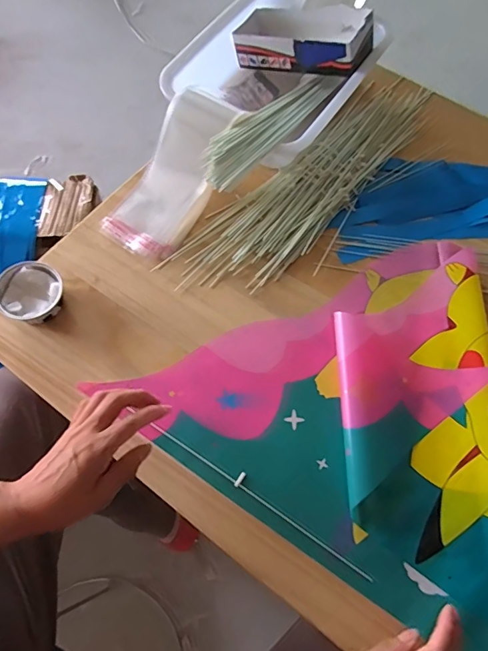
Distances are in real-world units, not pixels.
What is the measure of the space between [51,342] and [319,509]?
0.394 m

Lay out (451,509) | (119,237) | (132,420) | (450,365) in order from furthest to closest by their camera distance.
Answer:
1. (119,237)
2. (450,365)
3. (451,509)
4. (132,420)

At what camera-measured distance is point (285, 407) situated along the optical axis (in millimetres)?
554

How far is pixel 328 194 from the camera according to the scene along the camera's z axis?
0.667 m

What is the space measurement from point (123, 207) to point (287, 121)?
0.268 m

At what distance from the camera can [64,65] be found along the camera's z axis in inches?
62.00

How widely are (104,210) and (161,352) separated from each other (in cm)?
23.8

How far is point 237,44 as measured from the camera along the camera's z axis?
0.748 metres

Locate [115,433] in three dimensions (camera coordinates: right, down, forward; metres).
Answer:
(-0.122, 0.102, 0.427)

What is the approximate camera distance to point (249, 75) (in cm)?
78.4

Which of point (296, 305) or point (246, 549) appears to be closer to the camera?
point (246, 549)

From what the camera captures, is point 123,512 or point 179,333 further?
point 123,512

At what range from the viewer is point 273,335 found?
59.4cm

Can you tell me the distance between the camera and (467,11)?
1.752 metres

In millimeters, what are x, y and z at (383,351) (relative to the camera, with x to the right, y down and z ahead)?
(178, 33, 575)

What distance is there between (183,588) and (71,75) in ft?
5.323

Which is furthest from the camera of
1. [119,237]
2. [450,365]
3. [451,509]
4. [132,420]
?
[119,237]

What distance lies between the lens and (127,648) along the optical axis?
0.927m

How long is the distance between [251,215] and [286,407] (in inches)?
11.14

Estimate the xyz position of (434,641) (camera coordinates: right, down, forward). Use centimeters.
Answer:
(16.7, 27.8, 39.6)

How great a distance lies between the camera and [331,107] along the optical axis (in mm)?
649

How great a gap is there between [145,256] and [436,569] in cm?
52.1

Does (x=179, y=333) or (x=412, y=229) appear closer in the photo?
(x=179, y=333)
